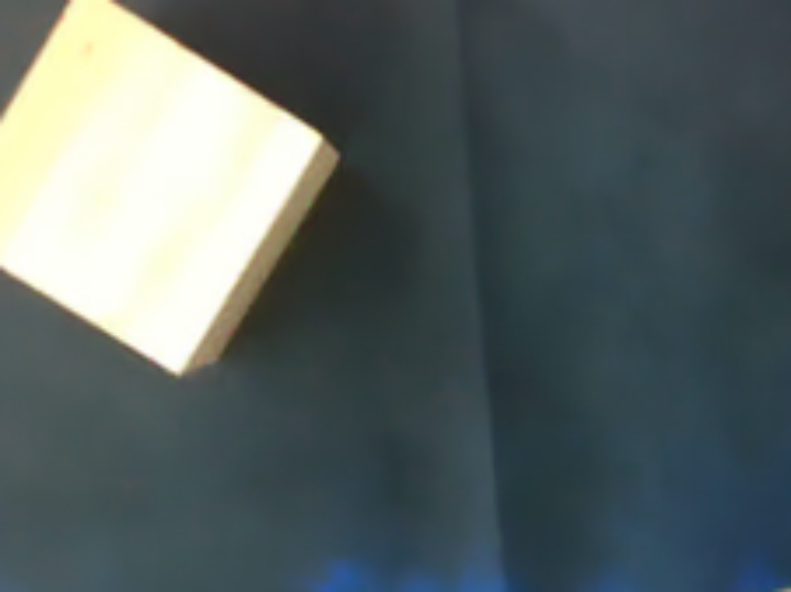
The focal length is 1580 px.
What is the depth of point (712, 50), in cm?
39.0
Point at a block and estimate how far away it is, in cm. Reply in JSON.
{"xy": [145, 176], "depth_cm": 33.6}
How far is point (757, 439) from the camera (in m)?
0.40
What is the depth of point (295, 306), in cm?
39.7
